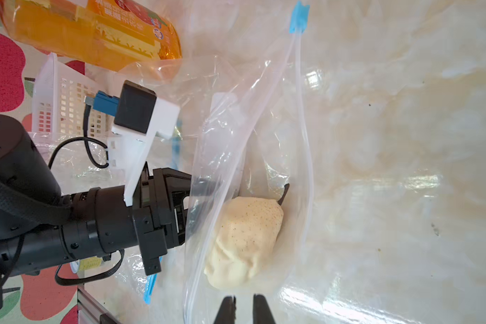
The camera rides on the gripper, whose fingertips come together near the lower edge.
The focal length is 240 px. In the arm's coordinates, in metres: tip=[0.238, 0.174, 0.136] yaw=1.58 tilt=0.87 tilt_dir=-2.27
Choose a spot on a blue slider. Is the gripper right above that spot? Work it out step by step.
Blue slider: pixel (298, 16)
Where the gripper would land: (348, 251)
Gap right in the picture ≈ -0.035 m
Gap up in the picture ≈ 0.191 m
Picture right, in the arm's axes = (cos(yaw), sin(yaw)) = (cos(1.58), sin(1.58)) = (-0.009, 1.000)
Picture up, in the arm's axes = (-sin(yaw), cos(yaw)) = (-1.000, -0.009)
Move = gap right × picture right + gap up × picture up = -0.035 × (-0.009, 1.000) + 0.191 × (-1.000, -0.009) = (-0.191, -0.037) m
Target = tip + move = (0.238, 0.174) + (-0.191, -0.037) = (0.047, 0.137) m
Distance to move = √((-0.191)² + (-0.037)²) = 0.195 m
Lined up (within 0.02 m)? 0.195 ≥ 0.02, so no
